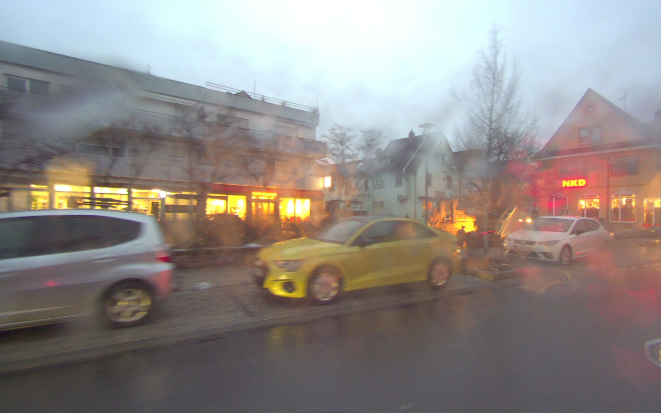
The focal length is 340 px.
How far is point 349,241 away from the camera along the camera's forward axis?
19.4 ft

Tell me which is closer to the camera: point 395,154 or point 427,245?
point 427,245

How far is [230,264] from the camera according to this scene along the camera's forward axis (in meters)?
9.05

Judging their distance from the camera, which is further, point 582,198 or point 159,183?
point 582,198

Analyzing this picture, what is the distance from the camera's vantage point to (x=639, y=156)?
29.4 metres

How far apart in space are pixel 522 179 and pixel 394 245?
681 inches

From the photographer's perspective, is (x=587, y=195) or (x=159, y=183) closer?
(x=159, y=183)

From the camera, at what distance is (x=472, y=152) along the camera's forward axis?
31.7 feet

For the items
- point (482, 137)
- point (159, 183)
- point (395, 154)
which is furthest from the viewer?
point (395, 154)

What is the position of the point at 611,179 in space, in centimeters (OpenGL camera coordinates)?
(2540, 261, -3095)

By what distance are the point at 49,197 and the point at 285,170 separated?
49.0 ft

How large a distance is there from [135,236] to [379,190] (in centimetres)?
3842

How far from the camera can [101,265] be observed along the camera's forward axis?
428 cm

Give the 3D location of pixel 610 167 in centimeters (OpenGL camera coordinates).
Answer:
(2807, 407, -3424)

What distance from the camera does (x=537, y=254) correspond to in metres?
10.1

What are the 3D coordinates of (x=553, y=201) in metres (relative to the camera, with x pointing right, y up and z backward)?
(22.18, 0.68, -34.14)

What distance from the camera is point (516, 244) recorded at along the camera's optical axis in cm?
1054

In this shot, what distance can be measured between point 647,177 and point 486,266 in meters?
30.9

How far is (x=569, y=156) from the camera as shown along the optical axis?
33.6 m

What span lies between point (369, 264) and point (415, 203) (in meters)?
32.6

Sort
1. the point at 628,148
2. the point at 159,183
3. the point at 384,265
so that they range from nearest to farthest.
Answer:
the point at 384,265, the point at 159,183, the point at 628,148

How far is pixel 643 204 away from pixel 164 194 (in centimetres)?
3825

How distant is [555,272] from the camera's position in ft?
31.8
